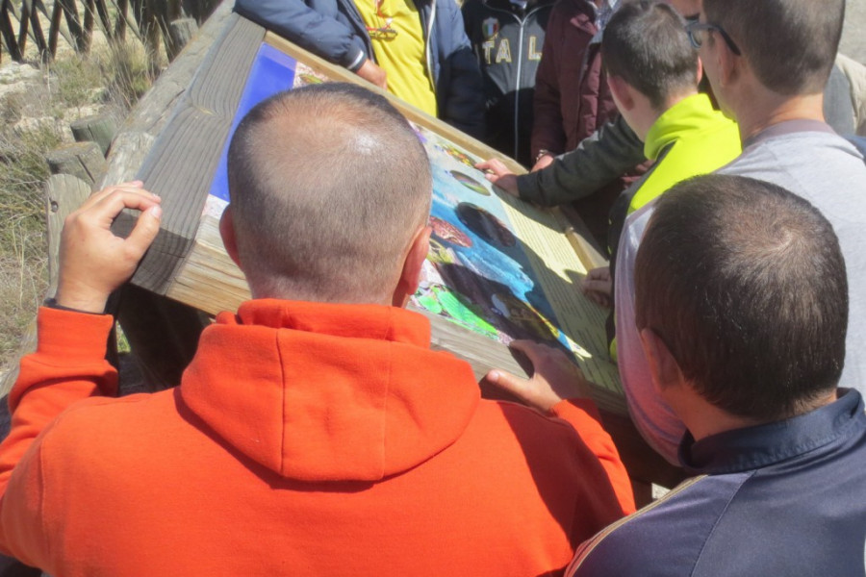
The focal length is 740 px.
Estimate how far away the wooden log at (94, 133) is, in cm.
310.9
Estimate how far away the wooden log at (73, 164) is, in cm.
236.5
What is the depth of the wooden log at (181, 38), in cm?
548.8
